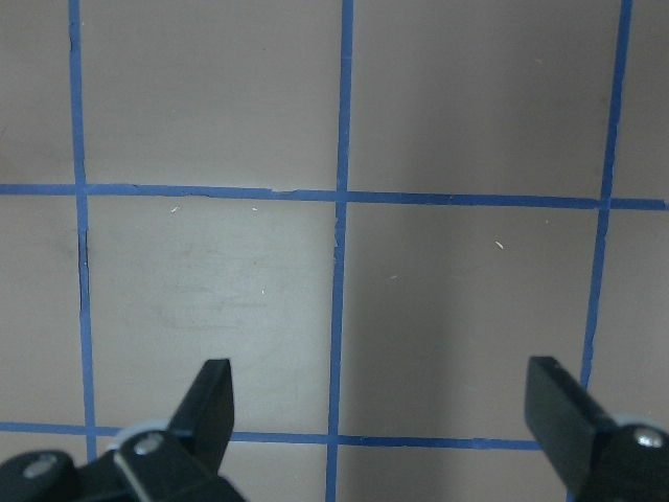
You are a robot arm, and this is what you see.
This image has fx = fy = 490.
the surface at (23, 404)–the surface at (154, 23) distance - 38.8 cm.
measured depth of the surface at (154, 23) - 42.9 cm.
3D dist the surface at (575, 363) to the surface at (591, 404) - 39.9 cm.
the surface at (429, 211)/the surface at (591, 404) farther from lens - The surface at (429, 211).
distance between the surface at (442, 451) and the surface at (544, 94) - 35.1 cm.
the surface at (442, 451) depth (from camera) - 48.5 cm.
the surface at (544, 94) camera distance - 43.3 cm.
